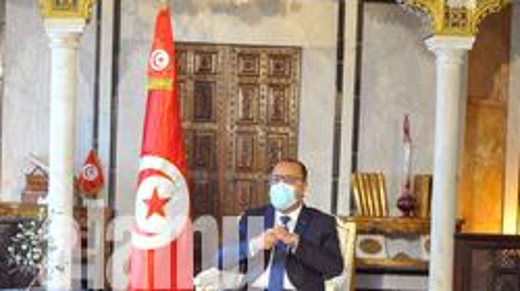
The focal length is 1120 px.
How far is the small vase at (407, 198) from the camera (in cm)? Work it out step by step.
Opposite edges: (406, 183), (407, 217)
Actual span: about 31.9 cm
Span in the image = sqrt((407 - 406)^2 + (217 - 183)^2) = 34 px
Depth = focal length * actual span / span in the image = 1120 * 31.9 / 34 = 1050.8 cm
